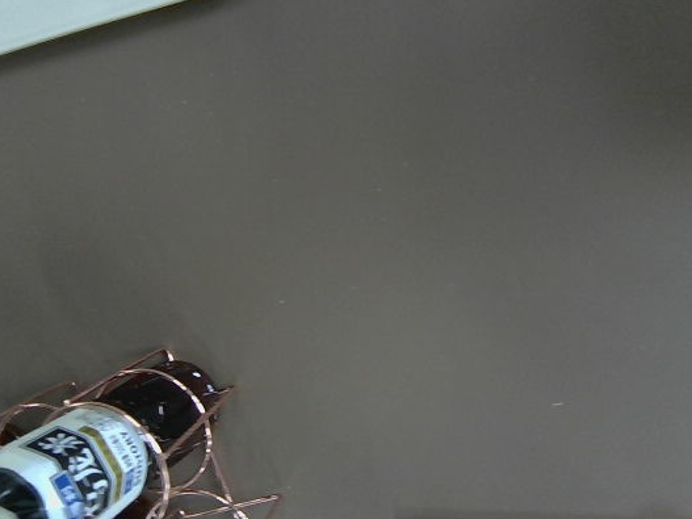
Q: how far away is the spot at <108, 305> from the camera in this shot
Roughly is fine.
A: ~448 mm
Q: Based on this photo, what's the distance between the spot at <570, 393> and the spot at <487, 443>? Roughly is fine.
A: ~63 mm
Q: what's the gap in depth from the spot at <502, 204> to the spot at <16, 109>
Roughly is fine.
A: ~63 mm
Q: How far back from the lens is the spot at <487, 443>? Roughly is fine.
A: ~403 mm
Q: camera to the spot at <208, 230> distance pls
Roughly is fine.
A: ~418 mm
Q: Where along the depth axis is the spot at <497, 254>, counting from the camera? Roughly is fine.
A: ~377 mm
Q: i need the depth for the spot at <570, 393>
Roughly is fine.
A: ~384 mm
